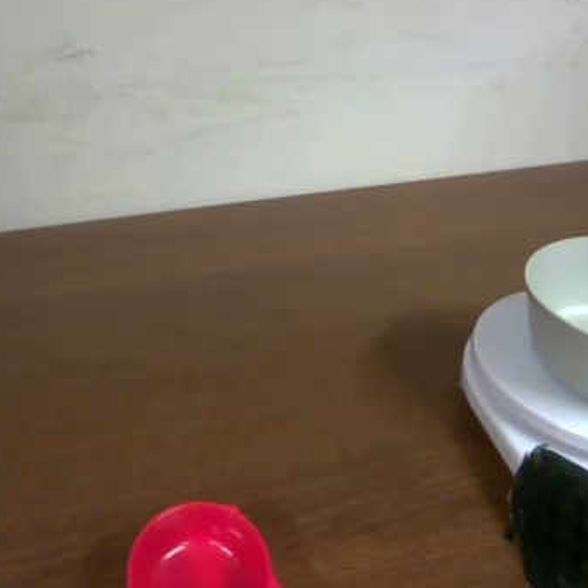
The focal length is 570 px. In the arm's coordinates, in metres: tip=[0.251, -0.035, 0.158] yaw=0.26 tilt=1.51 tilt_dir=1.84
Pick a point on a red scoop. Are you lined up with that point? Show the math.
Red scoop: pixel (198, 550)
Spot straight below the gripper: below the picture
Gap right in the picture ≈ -0.038 m
Gap up in the picture ≈ 0.092 m
Picture right, in the arm's axes = (cos(yaw), sin(yaw)) = (cos(0.26), sin(0.26)) = (0.966, 0.257)
Picture up, in the arm's axes = (-sin(yaw), cos(yaw)) = (-0.257, 0.966)
Move = gap right * picture right + gap up * picture up = -0.038 * (0.966, 0.257) + 0.092 * (-0.257, 0.966) = (-0.060, 0.079) m
Target = tip + move = (0.251, -0.035) + (-0.060, 0.079) = (0.191, 0.044) m
Distance to move = sqrt((-0.060)^2 + 0.079^2) = 0.099 m
Lined up (within 0.02 m)? 0.099 >= 0.02, so no
